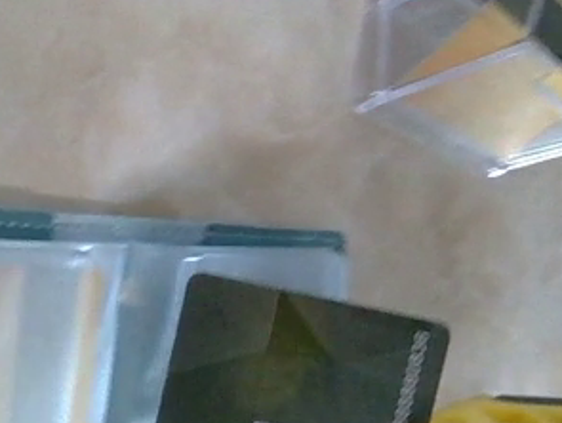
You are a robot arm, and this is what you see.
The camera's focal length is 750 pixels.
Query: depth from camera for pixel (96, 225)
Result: 5.8 inches.
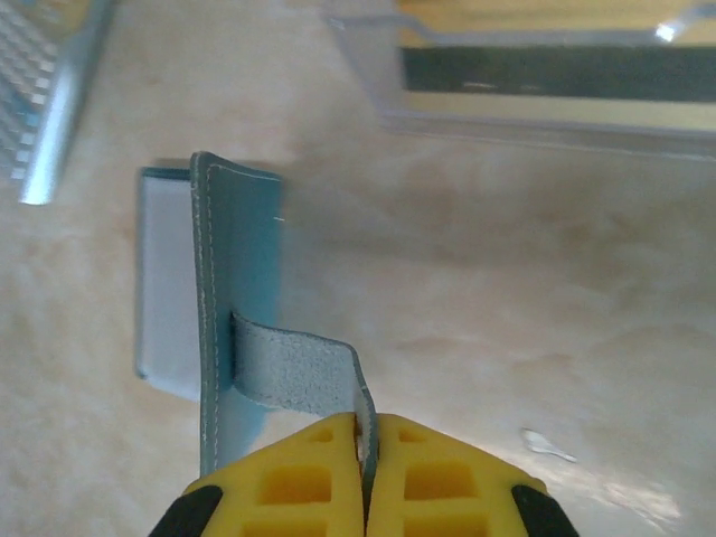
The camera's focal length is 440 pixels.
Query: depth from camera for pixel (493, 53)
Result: 4.5 inches.
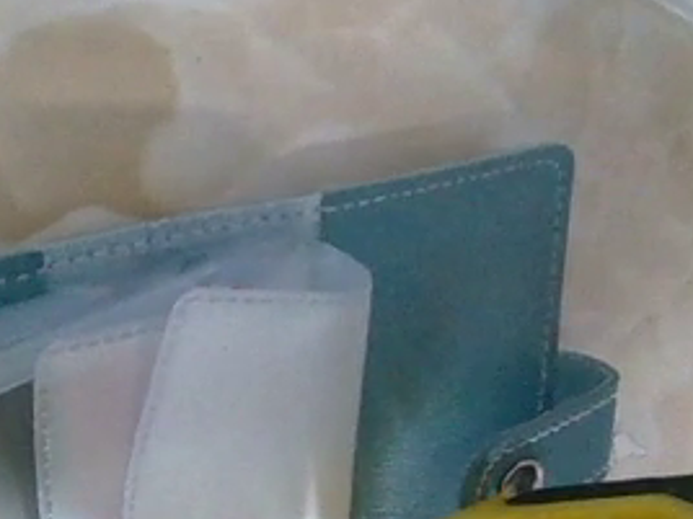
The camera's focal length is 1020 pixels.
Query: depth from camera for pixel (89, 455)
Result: 4.8 inches.
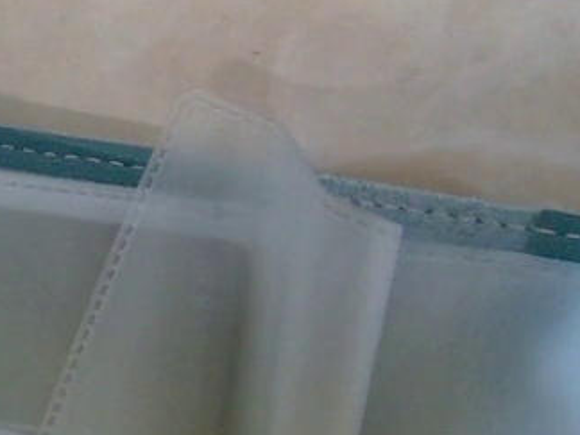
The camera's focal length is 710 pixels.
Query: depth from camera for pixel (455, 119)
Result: 3.5 inches.
